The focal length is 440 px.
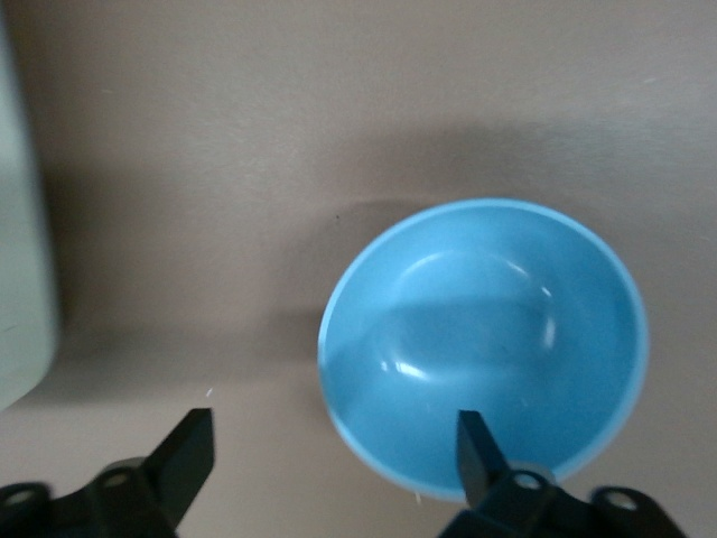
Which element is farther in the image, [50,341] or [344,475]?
[344,475]

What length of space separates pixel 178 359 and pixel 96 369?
47 millimetres

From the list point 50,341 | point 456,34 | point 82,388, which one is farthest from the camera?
point 82,388

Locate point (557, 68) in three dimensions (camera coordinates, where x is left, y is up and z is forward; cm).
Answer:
(-8.8, 9.3, 19.5)

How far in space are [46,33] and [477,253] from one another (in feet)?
0.720

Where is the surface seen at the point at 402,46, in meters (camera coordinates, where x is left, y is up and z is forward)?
(-0.018, 0.102, 0.193)

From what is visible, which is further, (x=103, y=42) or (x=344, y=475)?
(x=344, y=475)

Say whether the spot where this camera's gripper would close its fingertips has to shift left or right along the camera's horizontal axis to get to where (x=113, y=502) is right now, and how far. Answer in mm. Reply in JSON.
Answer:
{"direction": "left", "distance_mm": 46}

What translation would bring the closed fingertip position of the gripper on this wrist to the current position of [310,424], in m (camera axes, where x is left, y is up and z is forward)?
(0.018, -0.022, 0.078)

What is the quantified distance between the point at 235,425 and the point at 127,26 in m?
0.205

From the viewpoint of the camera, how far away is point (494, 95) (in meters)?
0.198

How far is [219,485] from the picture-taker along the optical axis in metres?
0.254

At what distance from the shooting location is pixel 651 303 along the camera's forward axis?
22.2cm

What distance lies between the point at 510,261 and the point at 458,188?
0.042 metres

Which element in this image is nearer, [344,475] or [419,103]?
[419,103]

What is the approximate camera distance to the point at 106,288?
224mm

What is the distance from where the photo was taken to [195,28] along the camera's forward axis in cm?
19.2

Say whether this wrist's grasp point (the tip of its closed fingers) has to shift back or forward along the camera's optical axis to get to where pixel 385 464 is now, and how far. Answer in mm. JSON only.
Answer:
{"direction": "forward", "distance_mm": 25}

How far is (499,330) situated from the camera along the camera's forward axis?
21.4 cm

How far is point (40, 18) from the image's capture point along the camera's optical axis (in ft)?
0.629

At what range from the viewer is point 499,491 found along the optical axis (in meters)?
0.103

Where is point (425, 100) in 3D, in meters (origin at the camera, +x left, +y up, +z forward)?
(-0.029, 0.080, 0.199)

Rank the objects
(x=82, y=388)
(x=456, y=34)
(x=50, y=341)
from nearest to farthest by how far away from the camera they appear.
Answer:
1. (x=456, y=34)
2. (x=50, y=341)
3. (x=82, y=388)

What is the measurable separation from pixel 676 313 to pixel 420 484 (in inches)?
6.25

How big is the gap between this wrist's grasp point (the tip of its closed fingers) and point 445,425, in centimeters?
7.1

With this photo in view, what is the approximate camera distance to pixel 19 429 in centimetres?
24.6

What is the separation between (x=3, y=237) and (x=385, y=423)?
0.601ft
